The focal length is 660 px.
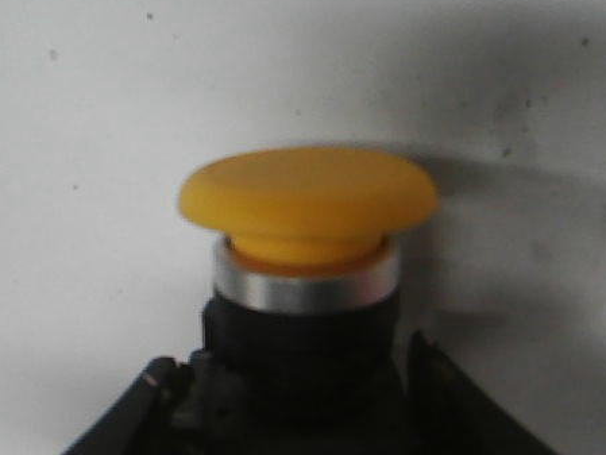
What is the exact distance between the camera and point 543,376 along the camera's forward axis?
131 millimetres

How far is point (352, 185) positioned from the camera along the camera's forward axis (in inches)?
3.72

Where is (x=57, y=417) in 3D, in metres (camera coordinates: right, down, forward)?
(-0.055, 0.043, 0.150)

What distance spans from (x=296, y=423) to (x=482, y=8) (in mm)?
79

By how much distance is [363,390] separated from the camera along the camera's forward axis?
98 millimetres

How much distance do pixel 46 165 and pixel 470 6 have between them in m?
0.09

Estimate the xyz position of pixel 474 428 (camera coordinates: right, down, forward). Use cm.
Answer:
(2.2, 2.5, 8.5)

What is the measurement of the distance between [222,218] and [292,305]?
15 mm

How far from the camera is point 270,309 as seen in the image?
3.57 inches

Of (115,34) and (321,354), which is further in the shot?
(115,34)

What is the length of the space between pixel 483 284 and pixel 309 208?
0.06m

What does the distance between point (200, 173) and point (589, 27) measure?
0.07m

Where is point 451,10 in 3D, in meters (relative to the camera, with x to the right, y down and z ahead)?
(0.027, -0.039, 0.121)

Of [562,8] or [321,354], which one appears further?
[562,8]

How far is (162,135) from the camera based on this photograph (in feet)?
0.44

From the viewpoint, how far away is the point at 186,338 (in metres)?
0.14

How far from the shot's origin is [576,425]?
13.2 centimetres

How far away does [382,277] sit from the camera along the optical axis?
0.309 feet

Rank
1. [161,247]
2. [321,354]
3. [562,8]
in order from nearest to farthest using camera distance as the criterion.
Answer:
[321,354], [562,8], [161,247]

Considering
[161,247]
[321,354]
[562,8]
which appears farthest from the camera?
[161,247]

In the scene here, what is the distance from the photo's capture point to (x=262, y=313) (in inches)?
3.59

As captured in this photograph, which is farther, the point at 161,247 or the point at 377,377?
the point at 161,247

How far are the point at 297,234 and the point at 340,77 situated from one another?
0.164 ft
